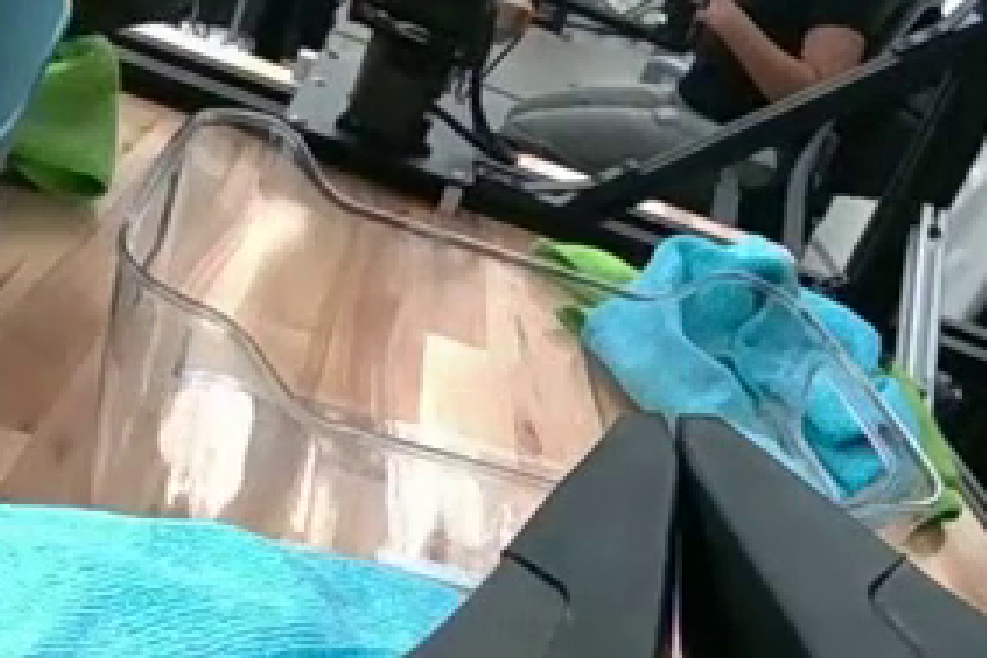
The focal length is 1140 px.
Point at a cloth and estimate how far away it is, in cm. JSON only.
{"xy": [68, 131], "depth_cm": 54.8}
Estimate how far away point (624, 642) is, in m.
0.063
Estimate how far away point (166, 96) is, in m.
0.724
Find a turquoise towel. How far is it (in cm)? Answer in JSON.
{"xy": [715, 351], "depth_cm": 61.9}
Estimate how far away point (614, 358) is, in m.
0.601
